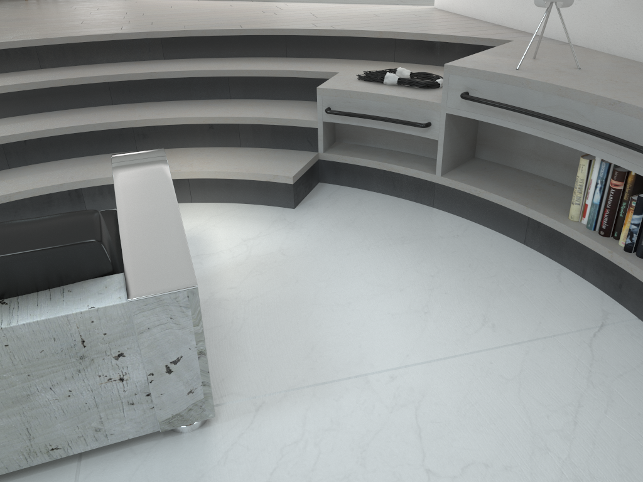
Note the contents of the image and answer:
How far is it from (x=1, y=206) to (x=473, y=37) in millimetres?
2514

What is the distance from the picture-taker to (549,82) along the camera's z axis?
209cm

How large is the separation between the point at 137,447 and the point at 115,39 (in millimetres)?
2691

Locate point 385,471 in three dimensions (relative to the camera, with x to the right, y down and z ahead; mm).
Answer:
(162, 627, 1413)

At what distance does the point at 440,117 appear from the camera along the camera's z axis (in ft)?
8.28

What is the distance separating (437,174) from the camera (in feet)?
8.68

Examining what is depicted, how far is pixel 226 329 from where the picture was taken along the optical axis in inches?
76.0

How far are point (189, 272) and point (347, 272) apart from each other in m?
1.06

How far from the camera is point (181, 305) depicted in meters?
1.25

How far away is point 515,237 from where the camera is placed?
2426 millimetres

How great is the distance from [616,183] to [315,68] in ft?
5.83

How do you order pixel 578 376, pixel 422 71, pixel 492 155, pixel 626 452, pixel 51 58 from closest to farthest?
pixel 626 452 → pixel 578 376 → pixel 492 155 → pixel 422 71 → pixel 51 58

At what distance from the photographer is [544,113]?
2134 mm

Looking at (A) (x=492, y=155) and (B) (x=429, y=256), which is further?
(A) (x=492, y=155)

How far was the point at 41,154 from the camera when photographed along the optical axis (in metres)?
2.90

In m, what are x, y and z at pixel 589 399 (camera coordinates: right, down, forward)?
(0.78, 0.51, 1.61)

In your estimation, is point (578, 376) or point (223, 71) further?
point (223, 71)

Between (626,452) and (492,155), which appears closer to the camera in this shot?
(626,452)

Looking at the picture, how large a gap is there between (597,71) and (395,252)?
3.56 feet

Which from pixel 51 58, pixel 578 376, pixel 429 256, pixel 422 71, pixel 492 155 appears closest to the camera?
pixel 578 376

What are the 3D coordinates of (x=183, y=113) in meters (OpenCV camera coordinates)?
(-0.76, -0.61, 3.05)

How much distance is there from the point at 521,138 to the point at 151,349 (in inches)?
79.3

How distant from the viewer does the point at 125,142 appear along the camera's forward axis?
119 inches
